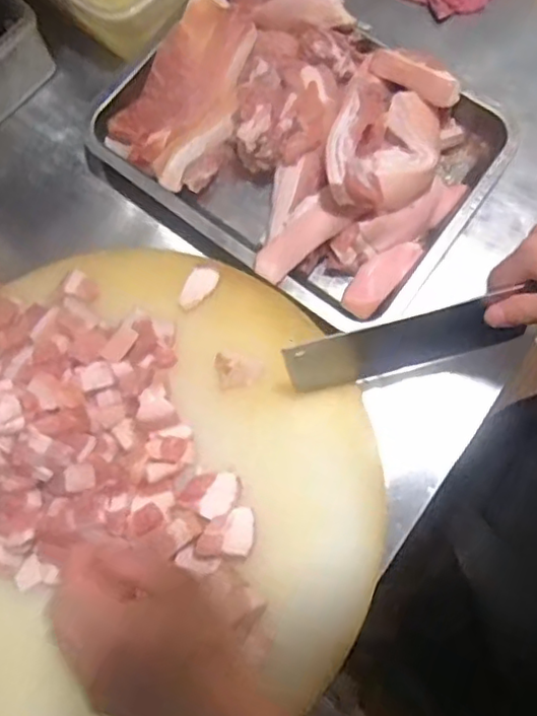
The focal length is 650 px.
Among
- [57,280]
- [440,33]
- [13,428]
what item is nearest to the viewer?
[13,428]

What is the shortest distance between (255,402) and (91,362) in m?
0.136

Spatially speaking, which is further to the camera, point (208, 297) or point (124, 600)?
point (208, 297)

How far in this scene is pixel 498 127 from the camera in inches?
23.43

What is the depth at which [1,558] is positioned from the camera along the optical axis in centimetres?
52.7

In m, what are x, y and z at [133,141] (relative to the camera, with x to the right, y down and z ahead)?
(-0.127, -0.204, 0.604)

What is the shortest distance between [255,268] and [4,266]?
10.49 inches

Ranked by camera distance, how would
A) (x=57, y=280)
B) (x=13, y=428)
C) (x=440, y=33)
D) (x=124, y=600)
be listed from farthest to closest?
(x=440, y=33) > (x=57, y=280) > (x=13, y=428) > (x=124, y=600)

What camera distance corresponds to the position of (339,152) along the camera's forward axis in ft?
1.699

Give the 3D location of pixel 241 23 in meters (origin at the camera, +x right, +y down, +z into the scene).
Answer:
(-0.026, -0.312, 0.585)

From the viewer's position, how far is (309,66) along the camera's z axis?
1.915ft

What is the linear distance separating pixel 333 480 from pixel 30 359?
26.2 cm

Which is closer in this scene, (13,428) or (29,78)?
(13,428)

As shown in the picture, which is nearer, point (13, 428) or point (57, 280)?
point (13, 428)

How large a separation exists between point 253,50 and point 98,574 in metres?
0.487

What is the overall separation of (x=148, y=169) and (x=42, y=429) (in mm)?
259

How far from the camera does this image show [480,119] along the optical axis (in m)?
0.595

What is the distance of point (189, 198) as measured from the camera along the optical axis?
611 mm

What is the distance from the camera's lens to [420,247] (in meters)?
0.588

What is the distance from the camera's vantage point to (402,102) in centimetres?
56.1

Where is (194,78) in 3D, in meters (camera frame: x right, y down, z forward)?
(-0.070, -0.265, 0.600)

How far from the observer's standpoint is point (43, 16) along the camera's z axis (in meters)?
0.661

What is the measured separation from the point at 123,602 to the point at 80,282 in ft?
0.926
